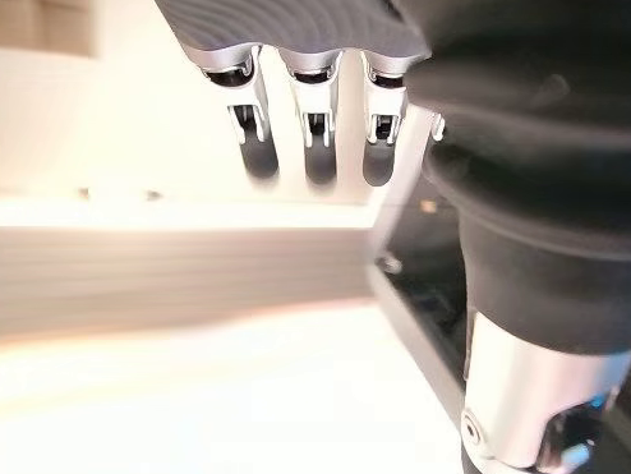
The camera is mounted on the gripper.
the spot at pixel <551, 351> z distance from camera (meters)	0.093
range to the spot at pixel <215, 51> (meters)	0.117
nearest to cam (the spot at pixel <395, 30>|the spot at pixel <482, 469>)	spot at pixel <395, 30>
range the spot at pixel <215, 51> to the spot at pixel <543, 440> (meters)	0.173
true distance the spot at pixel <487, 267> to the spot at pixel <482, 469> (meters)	0.102
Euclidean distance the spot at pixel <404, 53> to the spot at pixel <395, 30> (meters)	0.008
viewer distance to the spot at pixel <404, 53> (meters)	0.092
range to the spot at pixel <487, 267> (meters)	0.084
